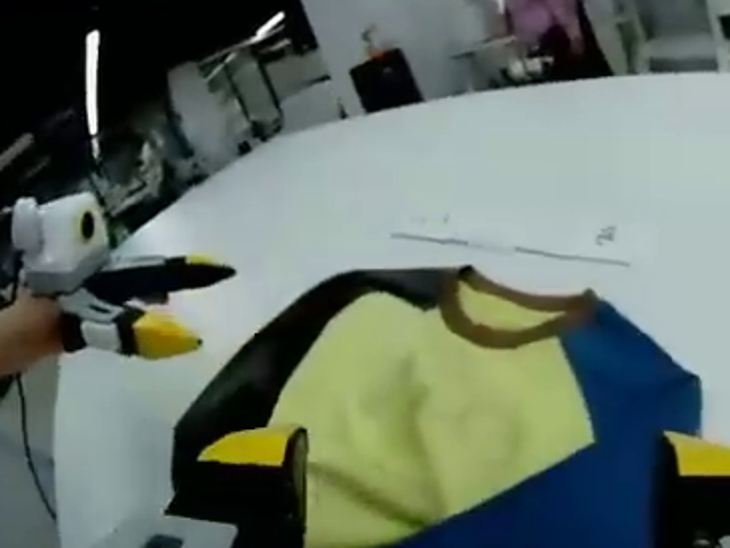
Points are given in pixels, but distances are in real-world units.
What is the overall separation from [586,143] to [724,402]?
16.82 inches

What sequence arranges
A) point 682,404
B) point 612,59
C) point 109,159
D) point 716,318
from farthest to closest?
point 109,159, point 612,59, point 716,318, point 682,404

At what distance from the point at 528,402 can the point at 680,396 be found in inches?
3.52

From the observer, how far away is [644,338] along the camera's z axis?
221 millimetres

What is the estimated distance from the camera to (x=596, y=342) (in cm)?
23.9

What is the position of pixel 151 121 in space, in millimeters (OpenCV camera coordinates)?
(-2815, -1794, 4682)

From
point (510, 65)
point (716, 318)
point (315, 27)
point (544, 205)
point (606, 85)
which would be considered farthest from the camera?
point (315, 27)

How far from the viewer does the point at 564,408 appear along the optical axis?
0.698 feet

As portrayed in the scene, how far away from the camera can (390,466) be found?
0.20 metres

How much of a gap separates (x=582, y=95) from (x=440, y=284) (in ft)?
1.89

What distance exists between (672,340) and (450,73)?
2871 millimetres

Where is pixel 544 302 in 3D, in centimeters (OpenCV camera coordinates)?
(13.2, 2.2, 29.6)

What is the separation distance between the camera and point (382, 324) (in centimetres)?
30.9

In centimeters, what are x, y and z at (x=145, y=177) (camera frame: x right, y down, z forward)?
(-283.0, -110.5, 477.0)

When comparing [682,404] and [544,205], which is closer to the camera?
[682,404]

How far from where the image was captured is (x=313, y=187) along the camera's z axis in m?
0.85

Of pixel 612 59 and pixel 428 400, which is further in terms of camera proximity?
pixel 612 59

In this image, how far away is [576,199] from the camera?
0.39 m

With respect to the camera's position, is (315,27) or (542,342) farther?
(315,27)

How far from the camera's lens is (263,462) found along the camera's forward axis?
0.09 meters

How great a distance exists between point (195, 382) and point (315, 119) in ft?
5.53

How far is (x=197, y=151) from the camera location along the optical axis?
16.677 ft

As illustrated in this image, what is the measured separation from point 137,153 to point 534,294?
5517 millimetres
